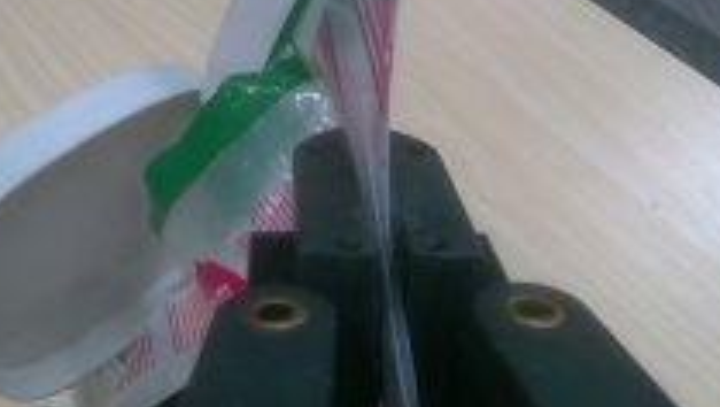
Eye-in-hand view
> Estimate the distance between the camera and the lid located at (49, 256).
0.150 metres
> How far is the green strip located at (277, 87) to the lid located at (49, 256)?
0.062 metres
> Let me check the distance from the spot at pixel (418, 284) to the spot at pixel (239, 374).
0.025 metres
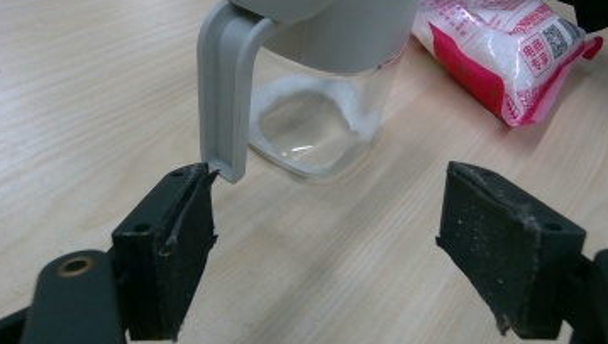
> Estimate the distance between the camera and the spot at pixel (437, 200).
0.195 metres
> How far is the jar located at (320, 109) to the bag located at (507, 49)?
0.123 metres
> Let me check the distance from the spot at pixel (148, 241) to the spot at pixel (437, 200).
0.163 metres
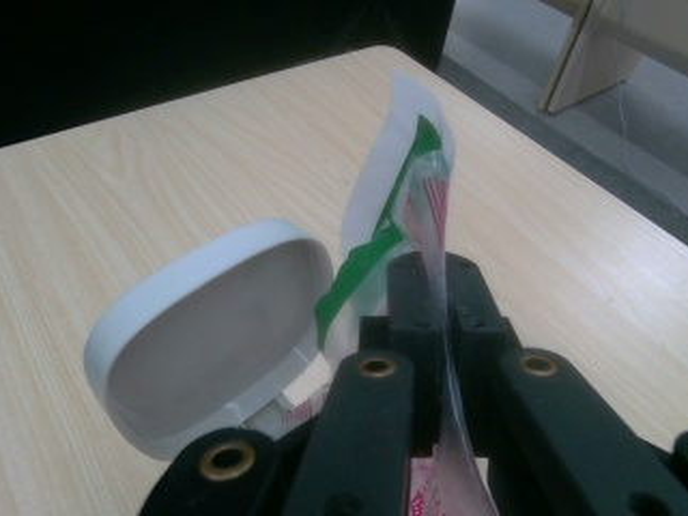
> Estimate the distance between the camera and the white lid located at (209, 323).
0.130 metres
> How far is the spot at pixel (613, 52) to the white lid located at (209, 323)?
1.994 metres
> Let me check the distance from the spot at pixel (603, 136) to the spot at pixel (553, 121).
0.190 metres
